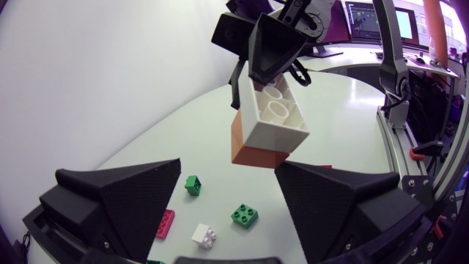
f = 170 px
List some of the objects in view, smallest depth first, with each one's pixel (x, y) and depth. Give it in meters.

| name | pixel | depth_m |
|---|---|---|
| green toy brick | [245, 215] | 0.229 |
| red toy brick | [167, 218] | 0.265 |
| green toy brick | [193, 185] | 0.305 |
| computer monitor | [337, 32] | 1.077 |

